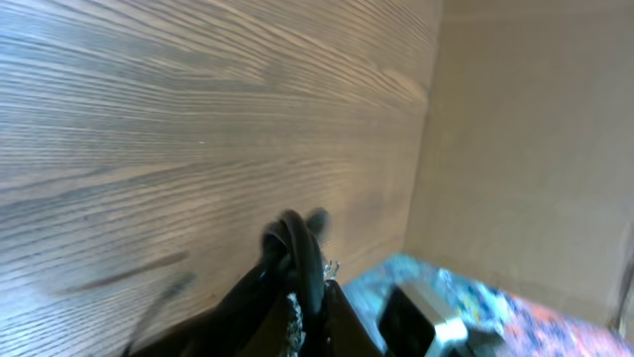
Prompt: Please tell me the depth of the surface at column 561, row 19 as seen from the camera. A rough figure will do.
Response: 62cm.

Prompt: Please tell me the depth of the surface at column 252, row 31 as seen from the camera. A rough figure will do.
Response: 36cm.

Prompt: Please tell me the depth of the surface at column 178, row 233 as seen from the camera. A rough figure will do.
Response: 34cm.

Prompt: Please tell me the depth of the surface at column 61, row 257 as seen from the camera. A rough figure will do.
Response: 26cm.

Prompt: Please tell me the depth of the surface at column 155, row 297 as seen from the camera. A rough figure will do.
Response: 33cm.

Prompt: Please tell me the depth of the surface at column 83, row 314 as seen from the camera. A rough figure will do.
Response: 28cm.

